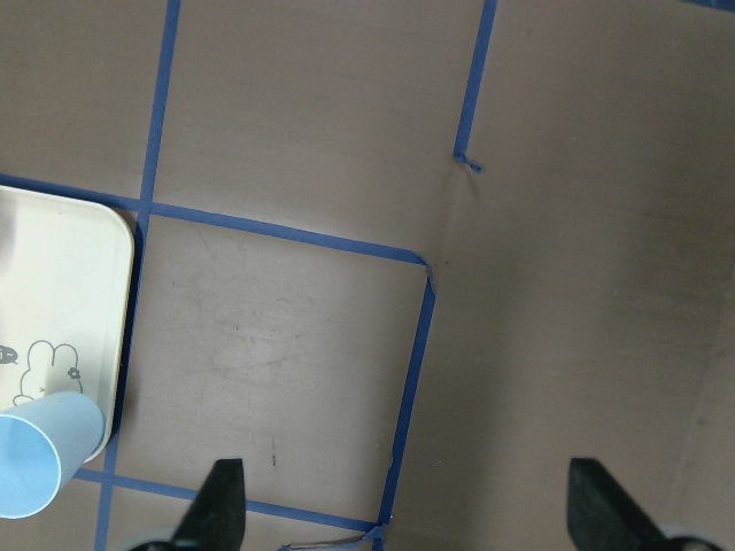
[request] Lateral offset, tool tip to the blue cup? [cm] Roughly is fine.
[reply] left: 24
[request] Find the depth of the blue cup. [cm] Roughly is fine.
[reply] 37
